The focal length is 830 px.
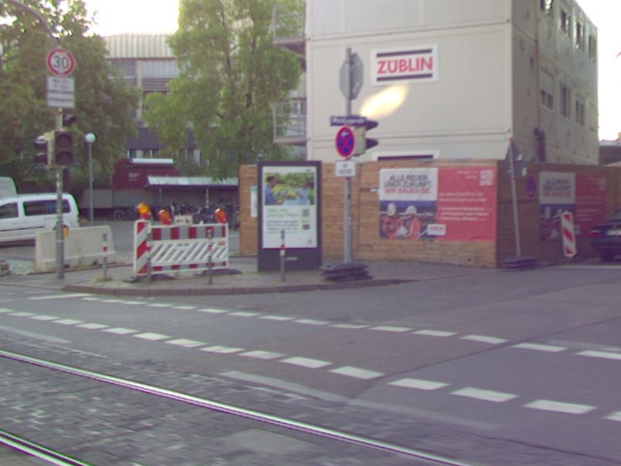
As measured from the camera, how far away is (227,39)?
45066 millimetres

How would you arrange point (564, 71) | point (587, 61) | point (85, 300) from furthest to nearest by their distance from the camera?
point (587, 61), point (564, 71), point (85, 300)

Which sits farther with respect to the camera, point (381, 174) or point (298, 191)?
point (381, 174)

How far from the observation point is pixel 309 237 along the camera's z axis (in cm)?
1796

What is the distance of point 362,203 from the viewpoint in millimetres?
21295

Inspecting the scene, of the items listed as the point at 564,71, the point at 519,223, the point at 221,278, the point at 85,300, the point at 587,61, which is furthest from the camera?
the point at 587,61

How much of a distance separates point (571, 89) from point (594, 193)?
7748 mm

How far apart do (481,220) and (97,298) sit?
8.80 m

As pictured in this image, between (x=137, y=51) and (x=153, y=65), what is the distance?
1665 mm

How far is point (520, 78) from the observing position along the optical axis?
21663 mm

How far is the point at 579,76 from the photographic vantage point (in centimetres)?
2985

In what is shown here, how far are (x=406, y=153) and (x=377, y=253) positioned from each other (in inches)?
120

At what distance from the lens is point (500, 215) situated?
62.0ft

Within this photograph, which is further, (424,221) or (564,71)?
(564,71)

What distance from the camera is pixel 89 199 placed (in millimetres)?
58073

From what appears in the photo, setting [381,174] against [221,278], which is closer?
[221,278]

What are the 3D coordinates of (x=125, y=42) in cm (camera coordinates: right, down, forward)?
(-1578, -1600, 7319)

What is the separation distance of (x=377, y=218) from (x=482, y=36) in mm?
5451

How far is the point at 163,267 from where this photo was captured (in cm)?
1721

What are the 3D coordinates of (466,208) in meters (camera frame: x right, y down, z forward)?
(3.73, -0.57, 19.42)

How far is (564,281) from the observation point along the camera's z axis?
597 inches

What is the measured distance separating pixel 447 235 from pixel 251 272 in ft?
15.9

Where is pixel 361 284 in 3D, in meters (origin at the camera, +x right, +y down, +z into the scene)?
(1.00, 0.94, 15.68)
